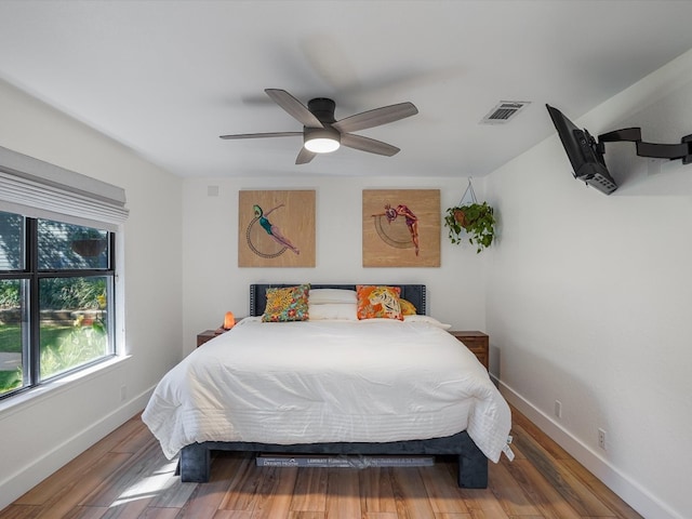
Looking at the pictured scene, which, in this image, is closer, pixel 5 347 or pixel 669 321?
pixel 669 321

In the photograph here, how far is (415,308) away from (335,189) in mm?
1673

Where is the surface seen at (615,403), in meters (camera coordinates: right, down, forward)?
(1.62, 0.87, 2.17)

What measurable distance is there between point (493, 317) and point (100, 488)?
3688 mm

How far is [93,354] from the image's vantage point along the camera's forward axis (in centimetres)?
296

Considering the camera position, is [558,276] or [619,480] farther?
[558,276]

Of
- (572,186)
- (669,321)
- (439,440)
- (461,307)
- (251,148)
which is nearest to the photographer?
(669,321)

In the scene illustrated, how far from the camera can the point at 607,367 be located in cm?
225

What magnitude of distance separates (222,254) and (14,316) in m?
2.17

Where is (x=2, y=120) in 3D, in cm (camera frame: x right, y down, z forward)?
(-197, -80, 207)

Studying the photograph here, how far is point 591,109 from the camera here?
2.40 meters

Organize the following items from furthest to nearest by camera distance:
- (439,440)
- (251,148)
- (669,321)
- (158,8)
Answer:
(251,148) → (439,440) → (669,321) → (158,8)

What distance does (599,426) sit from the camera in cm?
229

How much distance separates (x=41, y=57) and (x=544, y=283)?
139 inches

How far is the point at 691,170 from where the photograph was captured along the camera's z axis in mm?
1673

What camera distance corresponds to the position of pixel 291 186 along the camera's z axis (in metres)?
4.30

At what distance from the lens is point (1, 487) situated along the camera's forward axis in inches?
79.0

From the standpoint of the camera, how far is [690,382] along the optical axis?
68.3 inches

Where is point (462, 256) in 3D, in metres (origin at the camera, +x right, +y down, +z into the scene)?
(1.38, -0.03, 4.28)

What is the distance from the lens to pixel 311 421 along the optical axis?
85.7 inches

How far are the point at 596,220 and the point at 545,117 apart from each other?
2.56 ft

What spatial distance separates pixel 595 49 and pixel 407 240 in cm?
269

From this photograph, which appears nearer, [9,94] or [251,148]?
[9,94]
